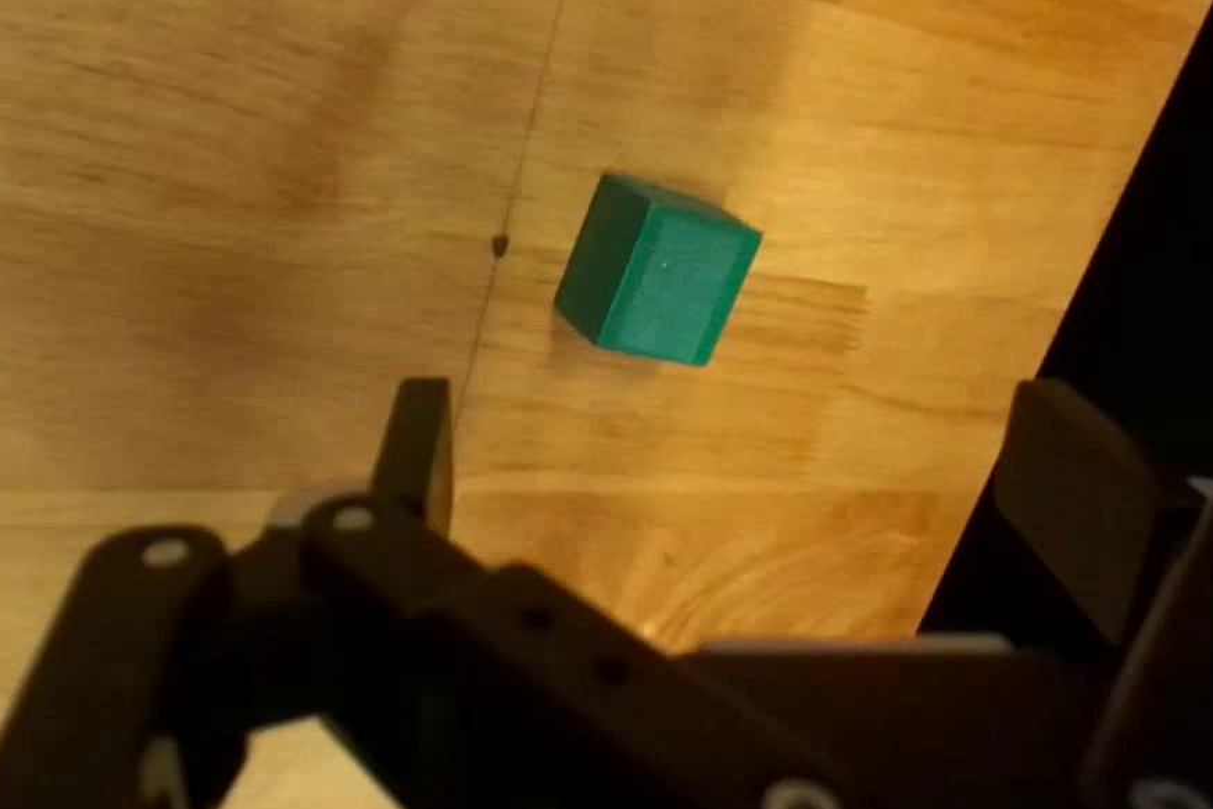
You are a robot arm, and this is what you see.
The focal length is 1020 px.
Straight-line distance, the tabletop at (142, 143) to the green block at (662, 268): 14.5 cm.
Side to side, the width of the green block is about 5.3 cm.
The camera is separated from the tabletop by 25.6 cm.
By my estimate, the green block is 30.0 cm from the camera.
